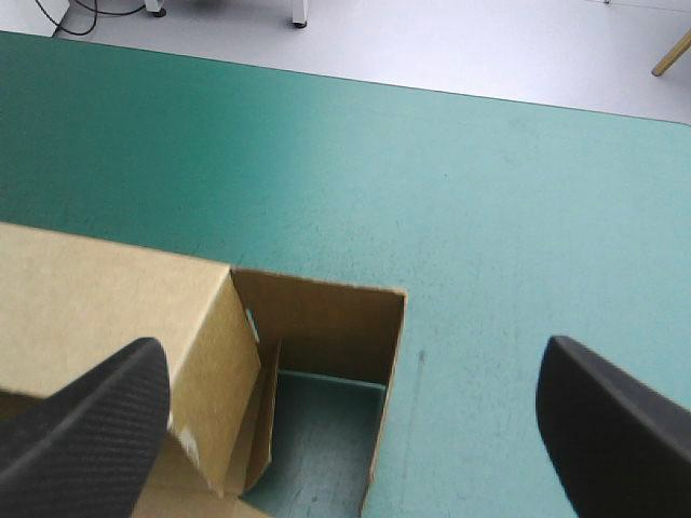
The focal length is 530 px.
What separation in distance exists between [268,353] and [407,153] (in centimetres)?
30.0

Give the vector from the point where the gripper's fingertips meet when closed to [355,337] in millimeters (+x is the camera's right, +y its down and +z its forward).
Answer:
(7, 44, 267)

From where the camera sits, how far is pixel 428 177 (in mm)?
603

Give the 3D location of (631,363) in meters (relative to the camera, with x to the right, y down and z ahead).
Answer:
(0.257, 0.116, 0.483)

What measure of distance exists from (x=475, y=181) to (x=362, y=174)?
0.419 feet

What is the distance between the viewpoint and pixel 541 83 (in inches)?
78.30

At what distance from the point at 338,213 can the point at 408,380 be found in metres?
0.192

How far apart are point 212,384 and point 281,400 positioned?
0.127 m

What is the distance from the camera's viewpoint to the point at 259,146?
0.620 metres

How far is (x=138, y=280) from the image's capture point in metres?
0.306

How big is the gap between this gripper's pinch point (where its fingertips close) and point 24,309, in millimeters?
241

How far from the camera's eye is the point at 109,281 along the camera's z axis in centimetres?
30.4

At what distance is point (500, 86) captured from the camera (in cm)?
196.3

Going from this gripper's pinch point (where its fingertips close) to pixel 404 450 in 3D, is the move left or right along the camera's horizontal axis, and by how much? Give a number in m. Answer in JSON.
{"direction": "right", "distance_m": 0.047}

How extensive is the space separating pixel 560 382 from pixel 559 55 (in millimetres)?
2263

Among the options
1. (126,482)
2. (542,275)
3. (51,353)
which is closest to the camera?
(126,482)

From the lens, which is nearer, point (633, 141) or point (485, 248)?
point (485, 248)

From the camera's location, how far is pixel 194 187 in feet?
1.909

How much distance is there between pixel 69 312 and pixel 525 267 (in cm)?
41.2

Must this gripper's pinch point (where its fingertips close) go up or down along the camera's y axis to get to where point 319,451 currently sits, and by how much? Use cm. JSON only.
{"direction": "down", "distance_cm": 14.2}

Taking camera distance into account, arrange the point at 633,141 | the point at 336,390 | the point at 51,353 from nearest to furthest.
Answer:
the point at 51,353 → the point at 336,390 → the point at 633,141

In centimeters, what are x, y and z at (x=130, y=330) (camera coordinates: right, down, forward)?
(-11.4, 5.2, 28.6)

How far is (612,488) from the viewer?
92 millimetres

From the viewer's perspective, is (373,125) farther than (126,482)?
Yes

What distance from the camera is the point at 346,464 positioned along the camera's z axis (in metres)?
0.425

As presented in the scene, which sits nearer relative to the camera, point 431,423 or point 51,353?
point 51,353

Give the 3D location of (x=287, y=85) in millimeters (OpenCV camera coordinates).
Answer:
(-73, -189, 683)
